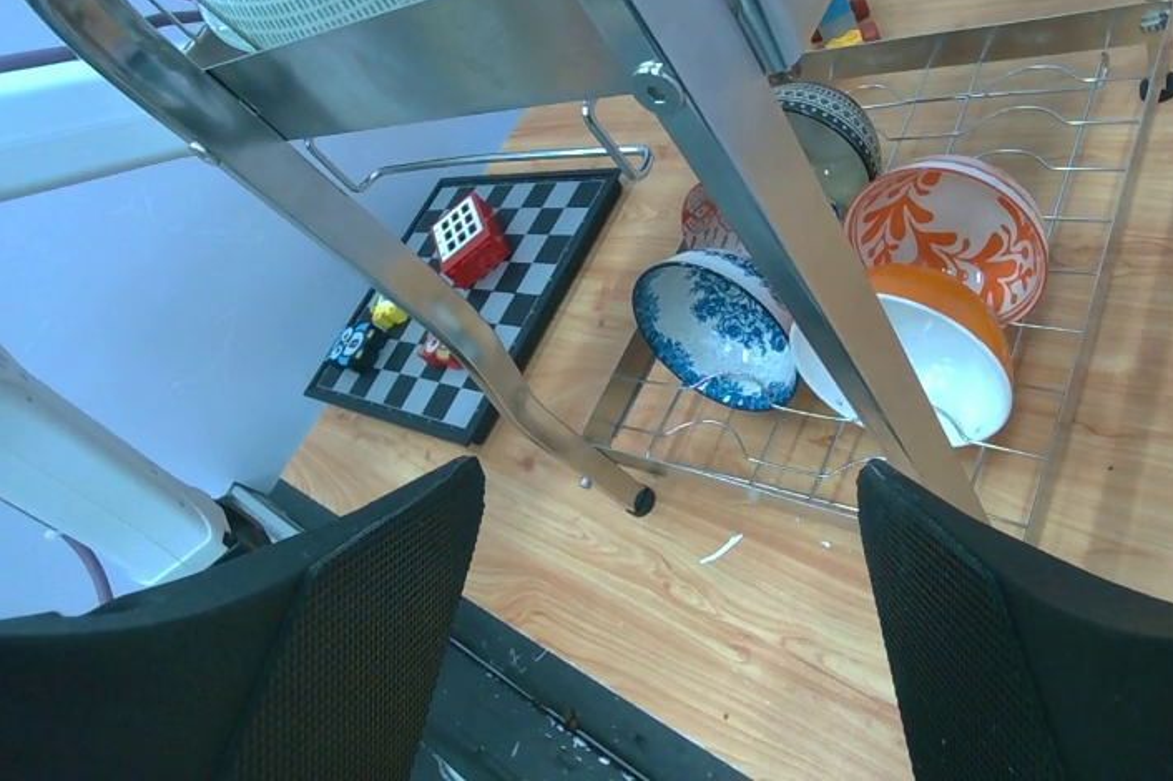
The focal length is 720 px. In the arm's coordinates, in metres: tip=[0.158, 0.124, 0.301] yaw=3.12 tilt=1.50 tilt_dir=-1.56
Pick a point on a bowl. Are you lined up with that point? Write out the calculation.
Bowl: at (710, 314)
Going straight down, the gripper lands at: (955, 715)
Offset right in the image ≈ -0.098 m
Offset up in the image ≈ 0.248 m
Image right, in the arm's axes = (cos(yaw), sin(yaw)) = (cos(3.12), sin(3.12)) = (-1.000, 0.022)
Image up, in the arm's axes = (-sin(yaw), cos(yaw)) = (-0.022, -1.000)
Move = offset right × image right + offset up × image up = -0.098 × (-1.000, 0.022) + 0.248 × (-0.022, -1.000) = (0.093, -0.250) m
Target = tip + move = (0.158, 0.124) + (0.093, -0.250) = (0.251, -0.126) m
Length of the move = √(0.093² + (-0.250)²) = 0.267 m
Lined up (within 0.02 m)? 0.267 ≥ 0.02, so no
